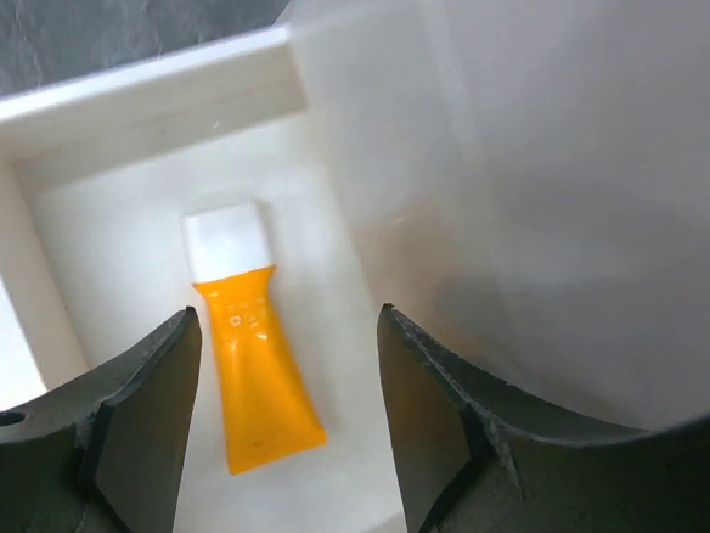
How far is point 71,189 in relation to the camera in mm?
198

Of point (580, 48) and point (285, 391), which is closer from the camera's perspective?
point (580, 48)

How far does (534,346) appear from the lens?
4.21 inches

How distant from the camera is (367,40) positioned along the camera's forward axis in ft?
0.398

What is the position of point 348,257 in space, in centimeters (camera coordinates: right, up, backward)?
(-0.4, 0.4, -24.3)

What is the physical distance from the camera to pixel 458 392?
89 mm

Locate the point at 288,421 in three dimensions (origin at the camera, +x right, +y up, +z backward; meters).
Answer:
(-0.029, -0.068, -0.229)

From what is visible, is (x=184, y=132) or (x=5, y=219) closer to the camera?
(x=5, y=219)

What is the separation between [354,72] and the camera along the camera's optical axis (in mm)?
132

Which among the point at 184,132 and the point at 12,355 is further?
the point at 184,132

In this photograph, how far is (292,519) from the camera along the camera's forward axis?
0.246m

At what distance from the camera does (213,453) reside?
0.230 meters

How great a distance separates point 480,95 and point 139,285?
0.165 meters

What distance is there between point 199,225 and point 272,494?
13.0 cm

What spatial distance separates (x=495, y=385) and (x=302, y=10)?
114 millimetres

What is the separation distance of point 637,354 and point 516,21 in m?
0.054

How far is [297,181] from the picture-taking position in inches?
9.07
